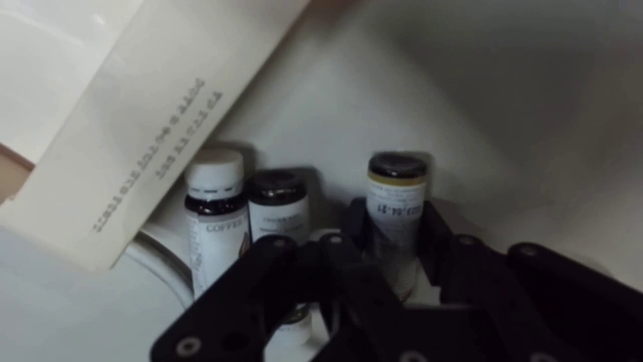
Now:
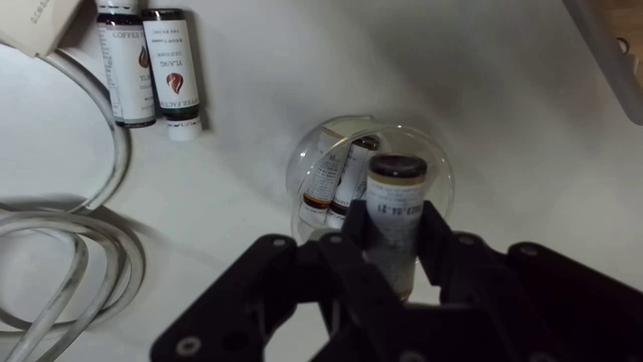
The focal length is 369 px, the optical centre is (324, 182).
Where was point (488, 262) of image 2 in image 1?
on the gripper
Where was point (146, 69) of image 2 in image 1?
hidden
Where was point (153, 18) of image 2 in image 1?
[264, 199]
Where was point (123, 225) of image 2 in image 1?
out of view
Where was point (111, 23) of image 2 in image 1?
[206, 211]
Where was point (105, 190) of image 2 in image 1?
out of view
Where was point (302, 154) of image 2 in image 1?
hidden
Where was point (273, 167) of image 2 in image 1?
hidden
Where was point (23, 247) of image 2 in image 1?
out of view
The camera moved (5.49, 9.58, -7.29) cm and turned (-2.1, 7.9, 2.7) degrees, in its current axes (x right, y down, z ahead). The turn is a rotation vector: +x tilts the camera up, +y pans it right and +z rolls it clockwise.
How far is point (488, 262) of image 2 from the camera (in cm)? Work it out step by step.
Match in image 1: it moves with the camera, so can't triangulate
Estimated depth ≈ 11.3 cm
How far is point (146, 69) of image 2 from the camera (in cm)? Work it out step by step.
Match in image 1: hidden, so can't triangulate
Estimated depth ≈ 22.1 cm
